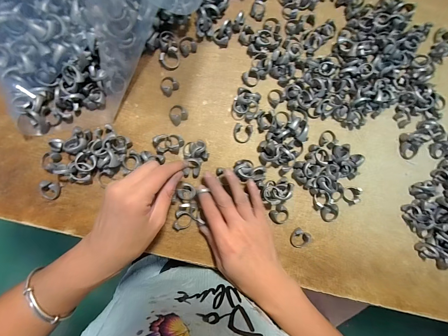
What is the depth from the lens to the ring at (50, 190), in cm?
27.8
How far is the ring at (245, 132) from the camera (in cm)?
31.1
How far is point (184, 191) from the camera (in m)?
0.288
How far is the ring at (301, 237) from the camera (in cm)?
31.2
